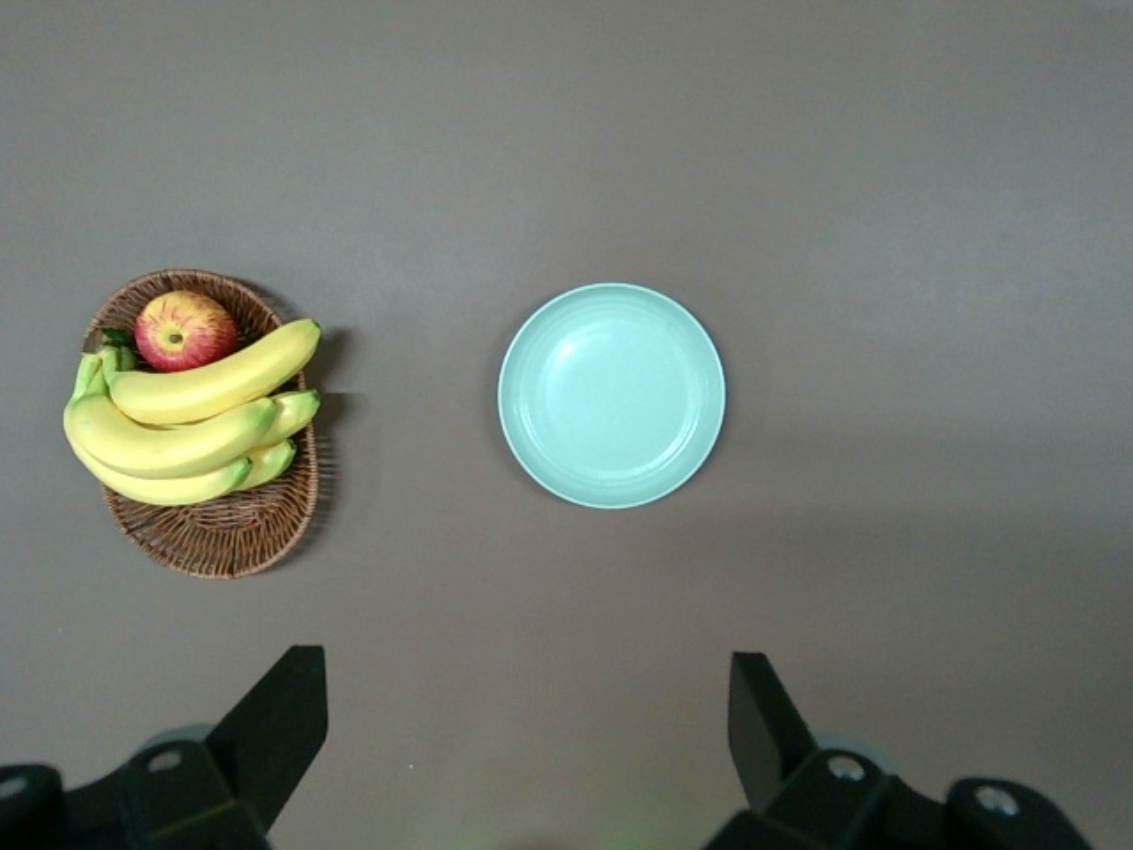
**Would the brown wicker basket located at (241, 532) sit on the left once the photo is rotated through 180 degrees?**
no

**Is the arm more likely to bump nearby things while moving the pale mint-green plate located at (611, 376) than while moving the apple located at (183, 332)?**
yes

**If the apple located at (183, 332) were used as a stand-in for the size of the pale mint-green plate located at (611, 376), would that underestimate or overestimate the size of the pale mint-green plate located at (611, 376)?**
underestimate

